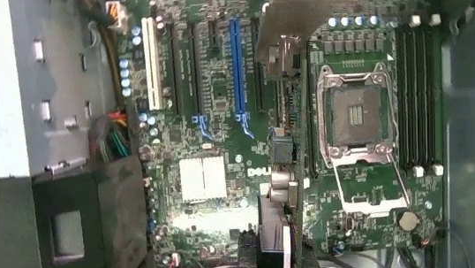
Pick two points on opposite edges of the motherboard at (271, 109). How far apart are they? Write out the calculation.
True size ≈ 30.3 cm
Edge pixels: (139, 126), (439, 88)
Apparent size = √((439 - 139)² + (126 - 88)²) = 302 px
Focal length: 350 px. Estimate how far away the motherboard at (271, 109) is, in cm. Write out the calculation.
Distance from the camera = focal length · true size / apparent size = 350 · 30.3 / 302 = 35.1 cm
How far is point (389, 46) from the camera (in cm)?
34.7
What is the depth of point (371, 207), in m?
0.310
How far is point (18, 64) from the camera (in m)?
0.199
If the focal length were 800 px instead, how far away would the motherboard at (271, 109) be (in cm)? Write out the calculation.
Distance from the camera = focal length · true size / apparent size = 800 · 30.3 / 302 = 80.3 cm
